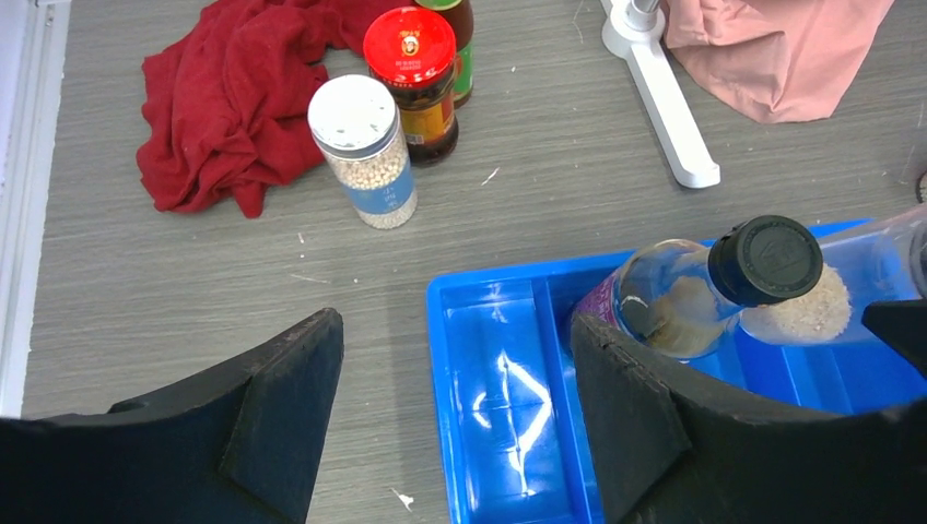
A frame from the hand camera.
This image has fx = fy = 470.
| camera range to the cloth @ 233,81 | 0.410 metres |
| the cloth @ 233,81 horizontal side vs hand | left |
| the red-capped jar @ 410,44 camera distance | 0.332 metres |
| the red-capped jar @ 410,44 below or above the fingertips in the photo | above |
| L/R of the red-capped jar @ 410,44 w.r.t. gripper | left |
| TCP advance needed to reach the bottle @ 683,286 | 0.048 metres |
